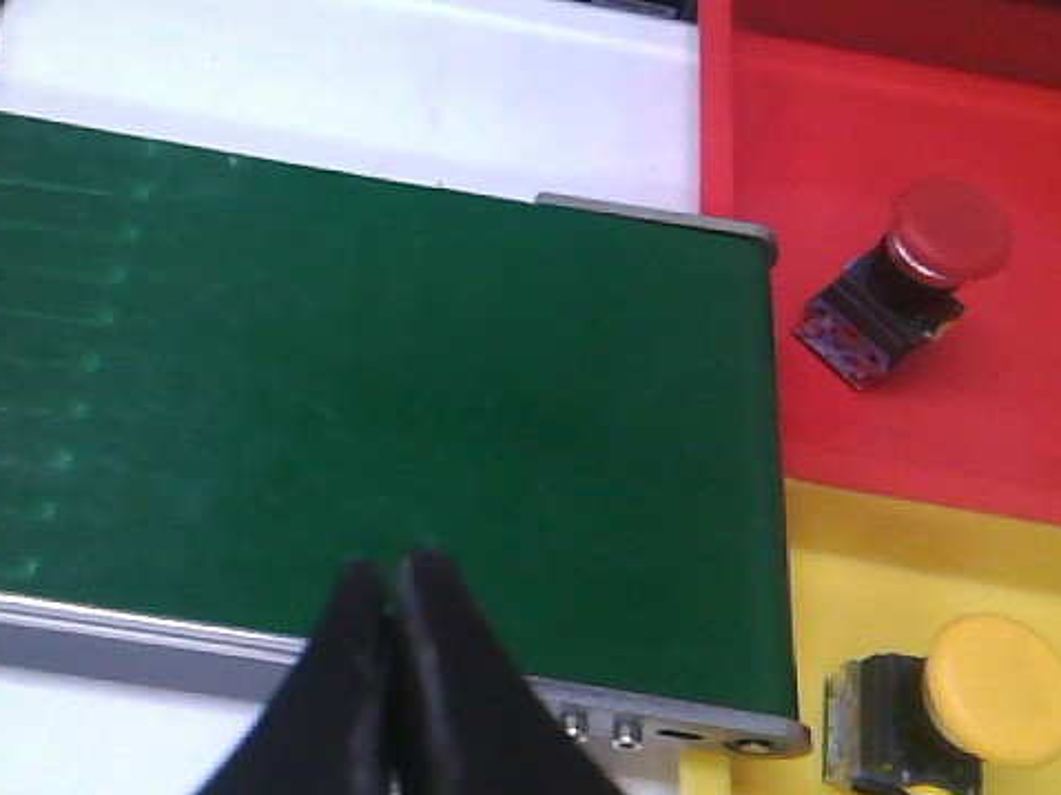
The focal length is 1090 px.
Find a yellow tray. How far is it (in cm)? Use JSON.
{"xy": [1017, 572], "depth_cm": 36.5}
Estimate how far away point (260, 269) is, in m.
0.322
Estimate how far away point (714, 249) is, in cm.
34.3
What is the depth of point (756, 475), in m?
0.307
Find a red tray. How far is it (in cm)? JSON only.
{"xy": [995, 85], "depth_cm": 49.3}
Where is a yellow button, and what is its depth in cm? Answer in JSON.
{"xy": [984, 694], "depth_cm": 27.4}
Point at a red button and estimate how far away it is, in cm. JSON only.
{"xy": [929, 251], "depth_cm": 34.6}
